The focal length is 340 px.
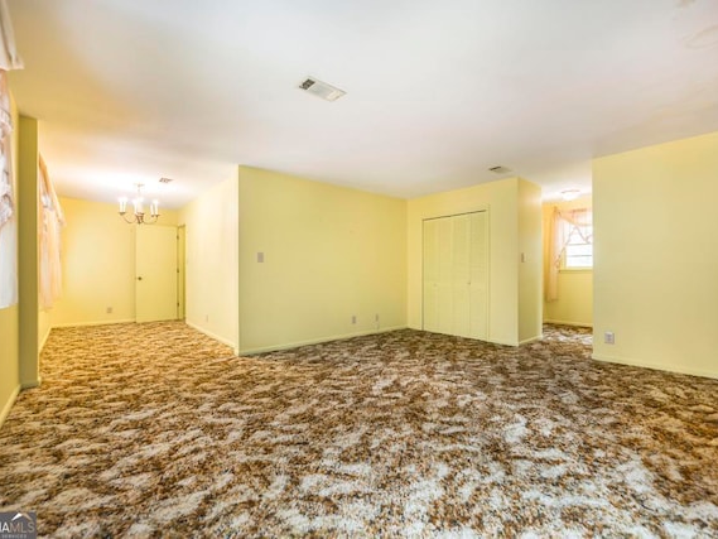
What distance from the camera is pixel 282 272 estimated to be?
4.63 meters

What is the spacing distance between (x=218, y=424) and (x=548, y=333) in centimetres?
524

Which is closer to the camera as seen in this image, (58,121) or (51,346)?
(58,121)

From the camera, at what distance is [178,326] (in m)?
6.40

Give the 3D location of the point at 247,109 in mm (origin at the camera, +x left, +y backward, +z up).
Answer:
(896, -2756, 1292)

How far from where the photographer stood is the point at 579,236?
6.35 meters

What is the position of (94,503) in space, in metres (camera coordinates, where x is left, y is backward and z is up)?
(1.20, -1.55, -1.06)

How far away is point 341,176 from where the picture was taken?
4.74m

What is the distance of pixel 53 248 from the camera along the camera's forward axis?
4.49m

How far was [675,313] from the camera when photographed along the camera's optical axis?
3.53m

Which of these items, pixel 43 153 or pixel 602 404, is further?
pixel 43 153

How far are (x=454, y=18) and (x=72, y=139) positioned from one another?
12.1 ft

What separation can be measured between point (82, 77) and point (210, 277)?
3505 millimetres

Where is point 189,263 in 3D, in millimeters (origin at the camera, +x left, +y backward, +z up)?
(3190, -6447, 117)

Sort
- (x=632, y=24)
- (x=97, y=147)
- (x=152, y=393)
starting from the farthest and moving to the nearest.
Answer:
1. (x=97, y=147)
2. (x=152, y=393)
3. (x=632, y=24)

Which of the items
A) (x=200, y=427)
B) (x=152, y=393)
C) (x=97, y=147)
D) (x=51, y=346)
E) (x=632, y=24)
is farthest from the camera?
(x=51, y=346)

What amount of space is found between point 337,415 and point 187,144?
302 centimetres

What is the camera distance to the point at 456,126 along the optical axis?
308cm

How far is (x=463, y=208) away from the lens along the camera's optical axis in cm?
540

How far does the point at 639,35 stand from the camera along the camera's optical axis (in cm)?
190

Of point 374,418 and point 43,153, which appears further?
point 43,153

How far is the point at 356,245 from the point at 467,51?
12.1ft

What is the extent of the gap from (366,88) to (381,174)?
222 centimetres
